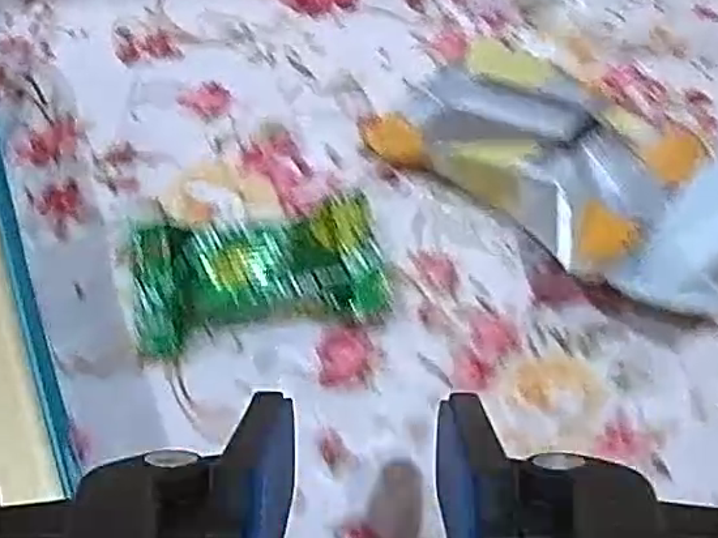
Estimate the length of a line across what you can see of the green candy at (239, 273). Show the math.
Actual span ≈ 5.8 cm
Edge pixels: (128, 295), (378, 246)
Span in pixels = √((378 - 128)² + (295 - 246)²) = 255 px
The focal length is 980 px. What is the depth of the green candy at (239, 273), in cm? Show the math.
Distance from the camera = focal length × actual span / span in pixels = 980 × 5.8 / 255 = 22.3 cm
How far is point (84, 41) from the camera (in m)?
0.27
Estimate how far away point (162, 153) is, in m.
0.25
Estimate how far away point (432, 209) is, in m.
0.24
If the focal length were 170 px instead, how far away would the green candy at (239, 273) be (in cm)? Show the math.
Distance from the camera = focal length × actual span / span in pixels = 170 × 5.8 / 255 = 3.9 cm
